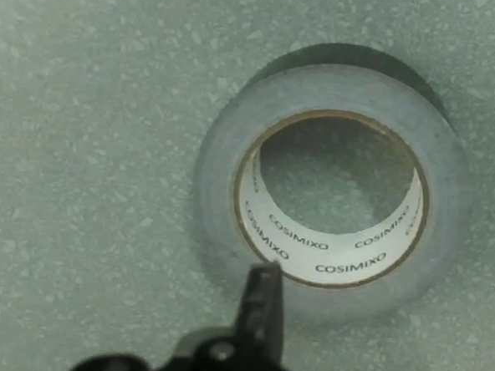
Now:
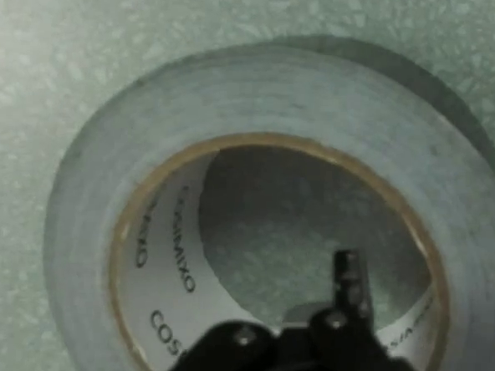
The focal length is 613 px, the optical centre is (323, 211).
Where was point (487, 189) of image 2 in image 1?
[458, 158]
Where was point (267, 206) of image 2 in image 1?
[308, 144]
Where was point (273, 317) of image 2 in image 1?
[296, 215]
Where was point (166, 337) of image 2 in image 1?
[251, 217]
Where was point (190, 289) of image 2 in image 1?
[256, 190]
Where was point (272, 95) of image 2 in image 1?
[359, 93]
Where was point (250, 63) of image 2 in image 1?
[351, 75]
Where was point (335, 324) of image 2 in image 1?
on the gripper
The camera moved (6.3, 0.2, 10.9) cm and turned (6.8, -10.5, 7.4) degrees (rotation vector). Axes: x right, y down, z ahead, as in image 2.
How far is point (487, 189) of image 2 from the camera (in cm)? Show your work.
Match in image 1: (458, 158)
Lens distortion: small
With the camera's turn undone = (458, 158) rotated by (-6.8, 10.5, -7.4) degrees = (577, 205)
Disparity in x = 577 - 487 = 90 px
Pixels from centre = 577 - 323 = 254 px
Depth = (focal length * move right - pixels from centre * move ahead) / disparity = (613 * 6.3 - 254 * 10.9) / 90 = (3861.9 - 2768.6) / 90 = 1093.3 / 90 = 12.1 cm
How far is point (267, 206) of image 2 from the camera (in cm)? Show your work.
Match in image 1: (308, 144)
Lens distortion: small
With the camera's turn undone = (308, 144) rotated by (-6.8, 10.5, -7.4) degrees = (417, 212)
Disparity in x = 417 - 267 = 150 px
Pixels from centre = 417 - 323 = 94 px
Depth = (focal length * move right - pixels from centre * move ahead) / disparity = (613 * 6.3 - 94 * 10.9) / 150 = (3861.9 - 1024.6) / 150 = 2837.3 / 150 = 18.9 cm
